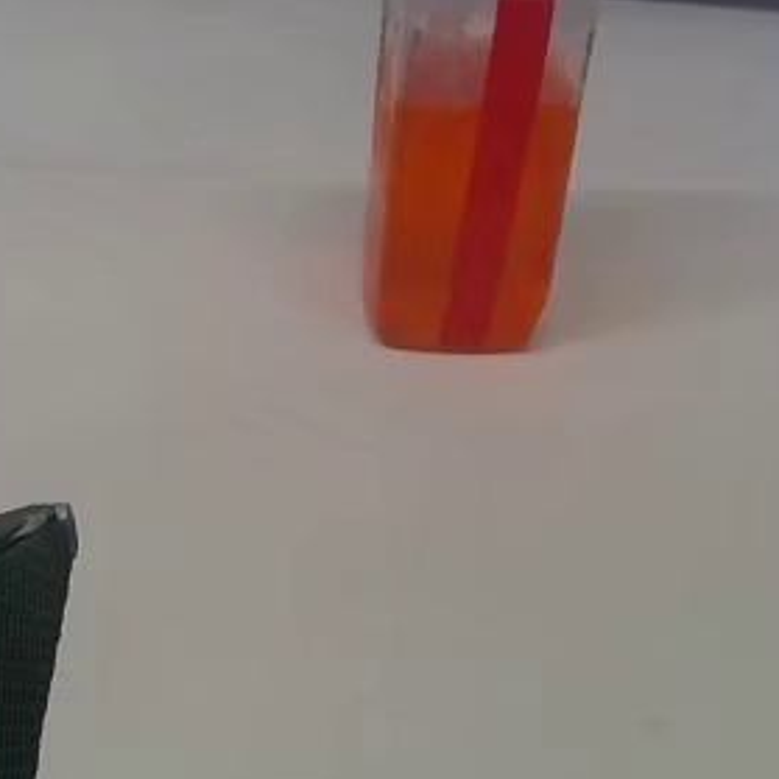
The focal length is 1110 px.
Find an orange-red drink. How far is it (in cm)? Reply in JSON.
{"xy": [464, 227], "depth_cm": 24.6}
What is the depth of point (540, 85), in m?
0.230
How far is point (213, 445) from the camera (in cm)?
23.1
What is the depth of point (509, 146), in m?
0.236
